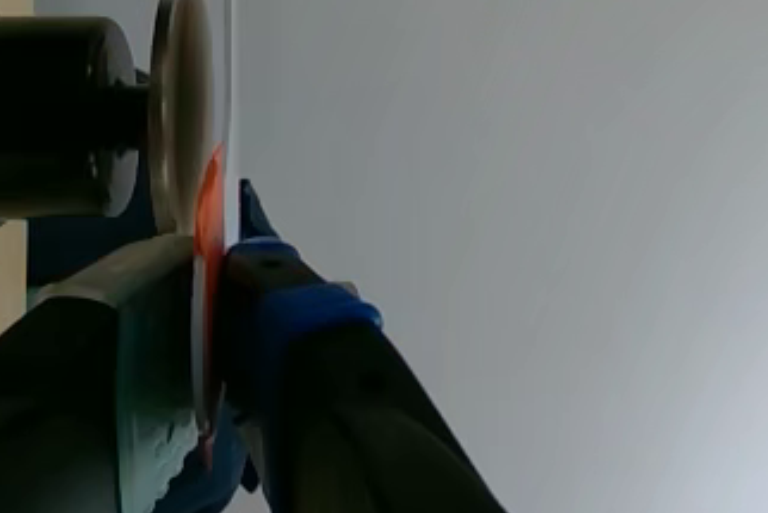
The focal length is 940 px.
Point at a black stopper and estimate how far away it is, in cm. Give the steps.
Location: (41, 94)
Opposite edges: (45, 17), (45, 215)
Apparent size = 215 - 17 = 198 px
Real size ≈ 3.4 cm
Depth = focal length × real size / apparent size = 940 × 3.4 / 198 = 16.1 cm
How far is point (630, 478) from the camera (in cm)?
139.4
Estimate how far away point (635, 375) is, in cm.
126.9
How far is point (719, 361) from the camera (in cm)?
124.8
